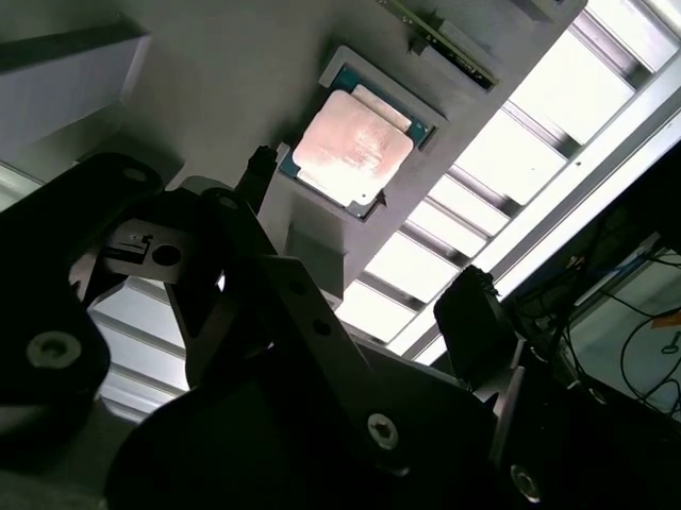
Out of pixel <159, 235> and pixel <402, 183>, closest to the camera is pixel <159, 235>.
Straight-line distance, pixel <621, 64> to pixel <159, 235>: 20.6 cm.
The actual distance between pixel <402, 183> and pixel <343, 272> is close to 5.4 cm.
